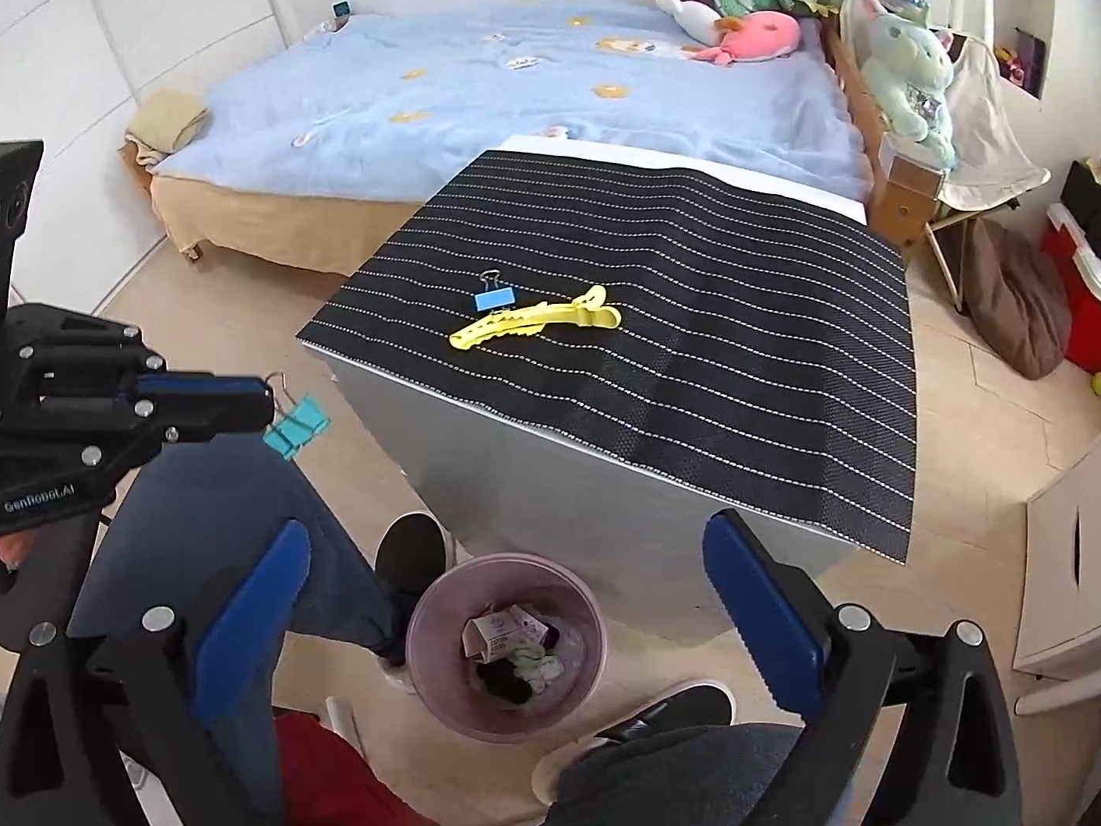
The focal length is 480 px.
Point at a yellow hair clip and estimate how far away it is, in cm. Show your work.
Location: (587, 309)
Edges: (466, 326), (610, 306)
Size in the image = √((610 - 466)² + (326 - 306)²) = 145 px
True size ≈ 9.2 cm
Distance from the camera = focal length · true size / size in the image = 480 · 9.2 / 145 = 30.5 cm
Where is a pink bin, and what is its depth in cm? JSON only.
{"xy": [492, 580], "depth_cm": 53.9}
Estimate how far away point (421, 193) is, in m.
0.667
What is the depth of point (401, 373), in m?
0.304
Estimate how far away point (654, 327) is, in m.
0.288
